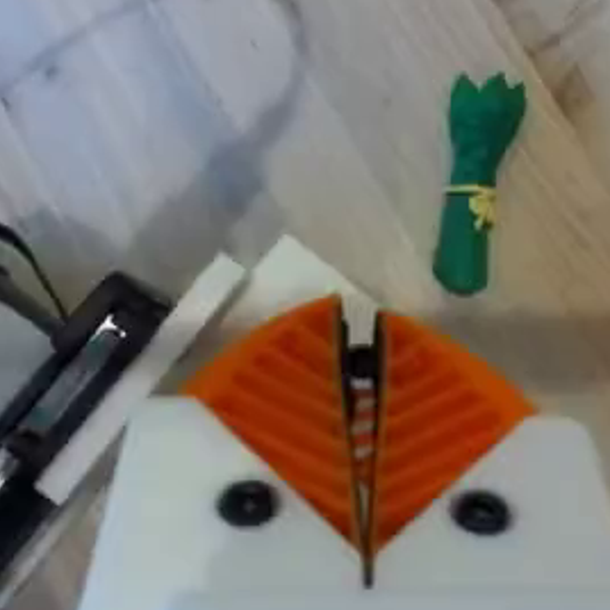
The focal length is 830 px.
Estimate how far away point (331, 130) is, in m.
0.397
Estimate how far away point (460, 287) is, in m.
0.371
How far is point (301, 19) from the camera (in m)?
0.399
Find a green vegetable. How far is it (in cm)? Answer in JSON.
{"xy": [476, 180], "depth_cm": 37.2}
